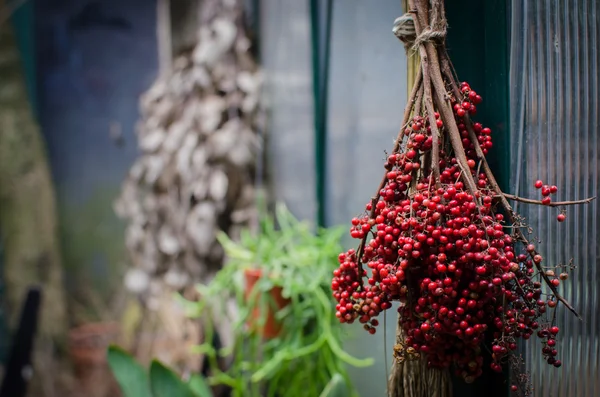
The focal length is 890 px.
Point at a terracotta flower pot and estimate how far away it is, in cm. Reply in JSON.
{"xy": [271, 312], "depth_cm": 103.6}
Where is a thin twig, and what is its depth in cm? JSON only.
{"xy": [551, 203], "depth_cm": 65.1}
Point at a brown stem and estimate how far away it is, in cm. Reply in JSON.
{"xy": [384, 175], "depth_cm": 68.4}
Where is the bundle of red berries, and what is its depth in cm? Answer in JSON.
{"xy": [445, 255], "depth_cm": 62.6}
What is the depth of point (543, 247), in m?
0.741
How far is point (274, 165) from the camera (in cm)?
126.1
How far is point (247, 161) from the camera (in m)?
1.240
